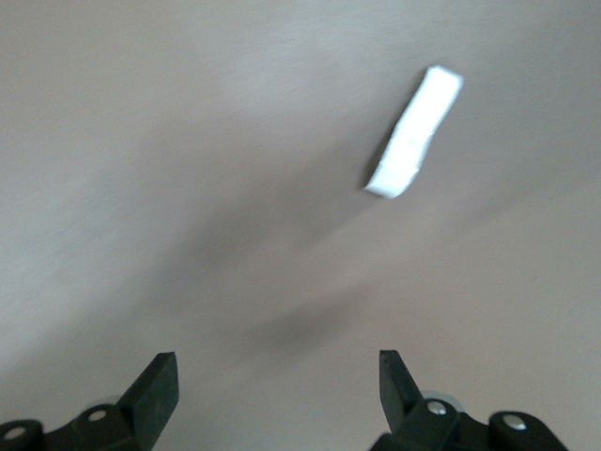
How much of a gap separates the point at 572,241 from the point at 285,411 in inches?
8.87

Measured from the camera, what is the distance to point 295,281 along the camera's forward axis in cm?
23.0

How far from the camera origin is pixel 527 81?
7.88 inches

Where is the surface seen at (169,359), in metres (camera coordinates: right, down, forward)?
(-0.052, 0.052, 0.142)

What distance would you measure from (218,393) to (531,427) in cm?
21.0

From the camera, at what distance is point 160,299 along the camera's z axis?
23.0cm

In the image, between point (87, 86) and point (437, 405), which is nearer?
point (437, 405)

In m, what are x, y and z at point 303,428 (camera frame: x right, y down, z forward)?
(0.001, 0.149, 0.267)

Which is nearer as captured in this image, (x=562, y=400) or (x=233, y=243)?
(x=233, y=243)

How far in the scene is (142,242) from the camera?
0.714ft

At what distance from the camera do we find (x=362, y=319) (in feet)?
0.791

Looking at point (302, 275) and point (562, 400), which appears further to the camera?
point (562, 400)

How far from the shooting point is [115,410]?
0.108 metres

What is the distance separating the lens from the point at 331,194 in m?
0.214

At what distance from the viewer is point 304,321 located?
239 millimetres

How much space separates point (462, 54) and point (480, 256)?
121mm

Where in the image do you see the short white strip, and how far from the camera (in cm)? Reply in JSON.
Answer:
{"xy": [415, 131], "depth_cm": 19.7}

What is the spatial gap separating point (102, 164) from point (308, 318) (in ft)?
0.507
